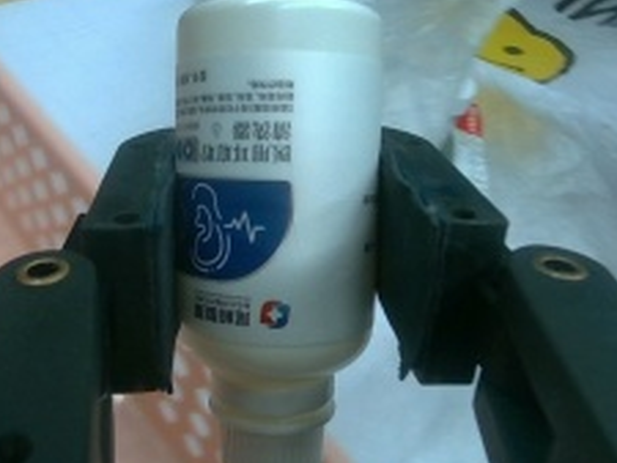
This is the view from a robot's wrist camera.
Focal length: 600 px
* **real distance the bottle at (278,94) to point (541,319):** 46 millimeters.
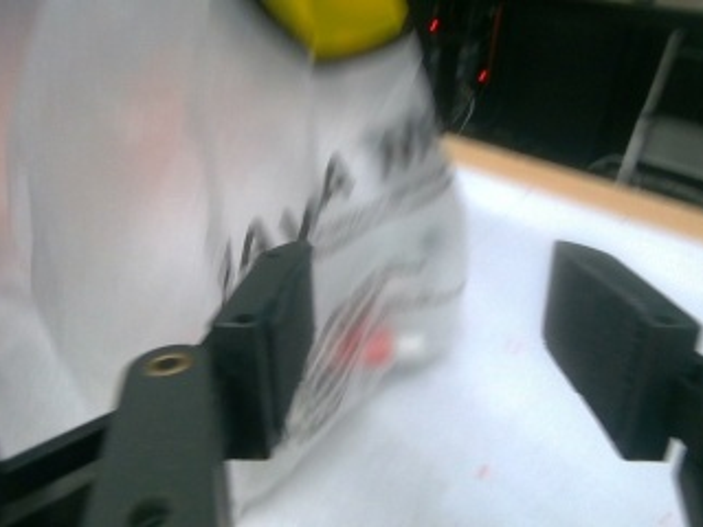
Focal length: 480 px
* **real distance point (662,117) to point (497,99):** 668 millimeters.
